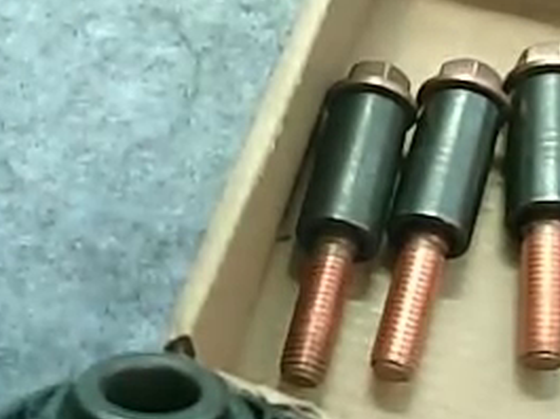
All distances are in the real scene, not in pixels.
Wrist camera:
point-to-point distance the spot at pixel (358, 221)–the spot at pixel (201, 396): 8.6 centimetres.
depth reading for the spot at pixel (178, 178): 21.8 centimetres.
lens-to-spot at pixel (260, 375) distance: 19.3 centimetres.
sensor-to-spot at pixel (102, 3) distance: 24.4 centimetres.
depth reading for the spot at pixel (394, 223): 20.2 centimetres.
